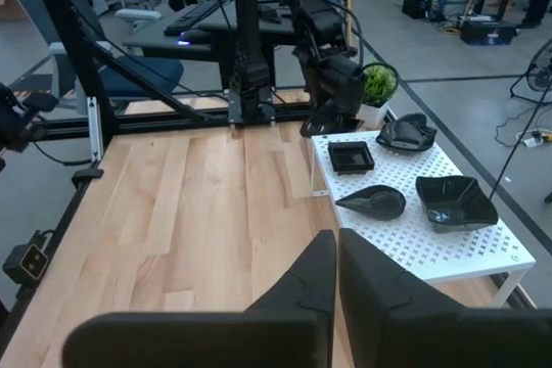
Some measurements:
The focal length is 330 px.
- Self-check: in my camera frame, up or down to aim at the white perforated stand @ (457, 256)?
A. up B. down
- B
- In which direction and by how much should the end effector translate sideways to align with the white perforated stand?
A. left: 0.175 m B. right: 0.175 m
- B
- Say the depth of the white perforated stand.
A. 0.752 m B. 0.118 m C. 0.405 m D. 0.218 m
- C
